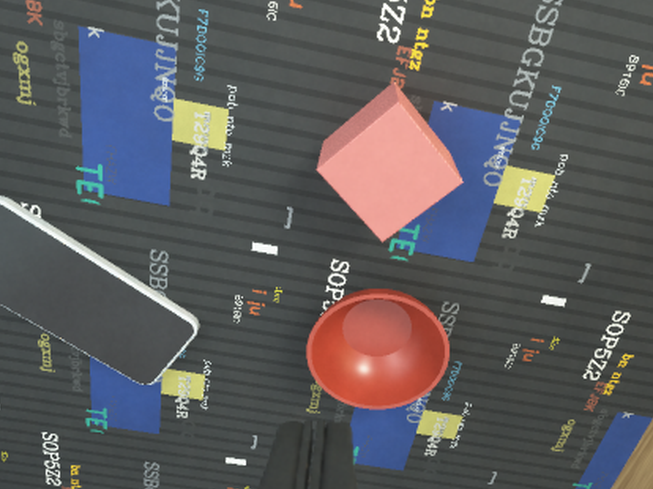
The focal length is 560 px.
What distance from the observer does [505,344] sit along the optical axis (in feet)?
1.27

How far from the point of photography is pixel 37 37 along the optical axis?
318mm

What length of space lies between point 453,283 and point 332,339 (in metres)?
0.09

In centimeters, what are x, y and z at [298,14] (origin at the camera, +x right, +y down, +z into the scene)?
(-1.4, -12.1, 30.3)

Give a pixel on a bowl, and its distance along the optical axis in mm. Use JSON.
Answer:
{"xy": [377, 349], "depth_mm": 391}

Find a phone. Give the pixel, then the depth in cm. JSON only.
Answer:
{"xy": [71, 292], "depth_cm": 38.0}

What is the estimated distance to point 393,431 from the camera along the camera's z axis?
43.0 cm

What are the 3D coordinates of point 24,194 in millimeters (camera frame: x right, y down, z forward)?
(-185, -30, 360)

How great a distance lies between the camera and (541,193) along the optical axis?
33.7 cm

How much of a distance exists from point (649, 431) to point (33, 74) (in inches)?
36.22

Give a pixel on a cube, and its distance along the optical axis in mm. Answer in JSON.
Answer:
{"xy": [388, 163], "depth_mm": 281}

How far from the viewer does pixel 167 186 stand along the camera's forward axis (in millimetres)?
351

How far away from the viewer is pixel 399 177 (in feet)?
0.93

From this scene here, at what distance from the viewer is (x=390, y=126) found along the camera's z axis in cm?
27.2

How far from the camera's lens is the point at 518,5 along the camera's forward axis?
0.29 metres
